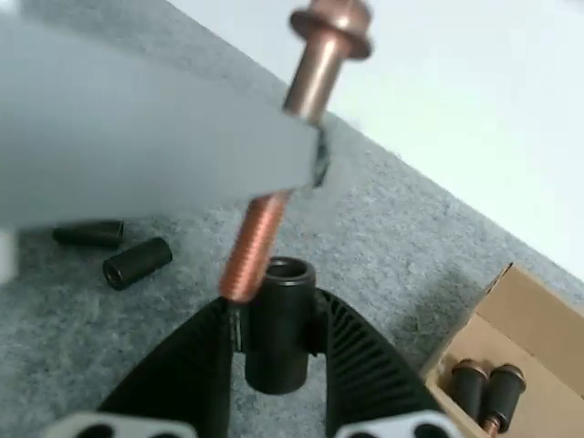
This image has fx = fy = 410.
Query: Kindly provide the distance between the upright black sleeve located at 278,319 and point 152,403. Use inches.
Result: 1.6 inches
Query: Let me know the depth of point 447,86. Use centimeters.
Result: 42.0 centimeters
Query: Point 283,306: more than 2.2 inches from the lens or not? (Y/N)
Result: Y
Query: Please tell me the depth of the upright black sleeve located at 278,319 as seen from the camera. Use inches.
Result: 4.4 inches
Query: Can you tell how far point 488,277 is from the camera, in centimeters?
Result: 35.7 centimeters
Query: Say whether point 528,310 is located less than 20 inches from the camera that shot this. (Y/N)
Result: Y
